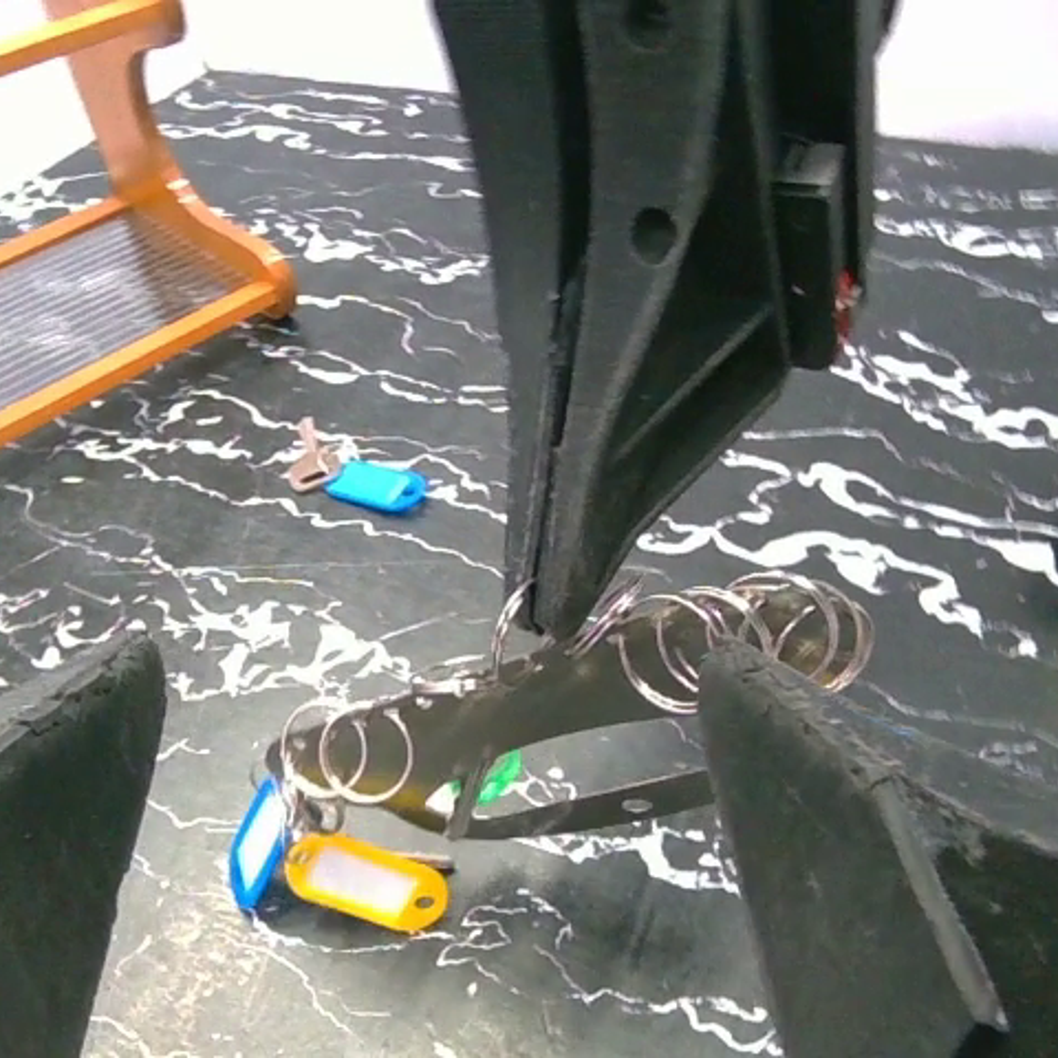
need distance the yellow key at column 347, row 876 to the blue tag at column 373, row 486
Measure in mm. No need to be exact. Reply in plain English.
The 3D distance between the yellow key at column 347, row 876 and the blue tag at column 373, row 486 comes to 184 millimetres.
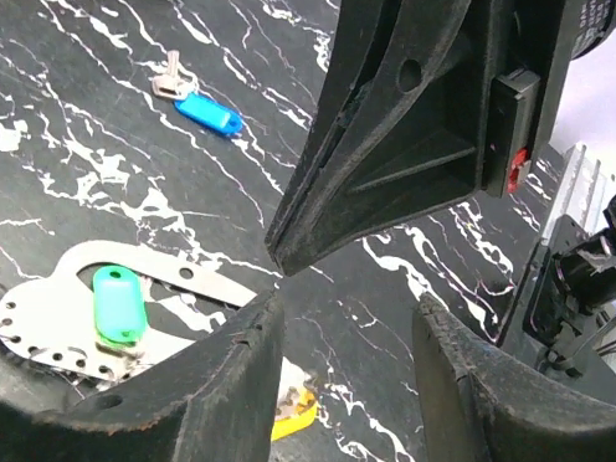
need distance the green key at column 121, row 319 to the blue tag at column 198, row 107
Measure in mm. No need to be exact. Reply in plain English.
The 3D distance between the green key at column 121, row 319 and the blue tag at column 198, row 107 comes to 173 millimetres.
